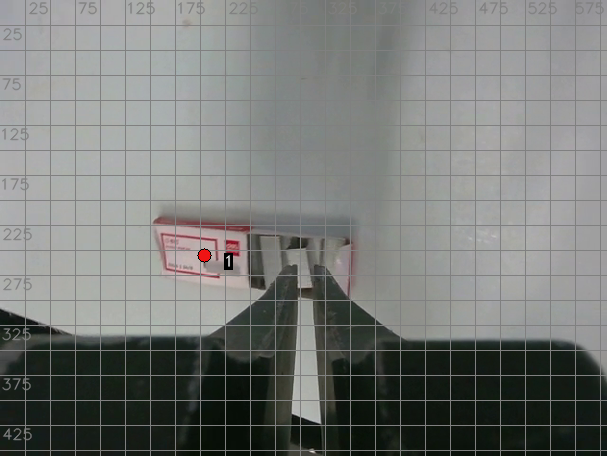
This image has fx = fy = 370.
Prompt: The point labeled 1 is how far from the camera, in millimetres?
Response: 234

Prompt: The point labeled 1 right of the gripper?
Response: No.

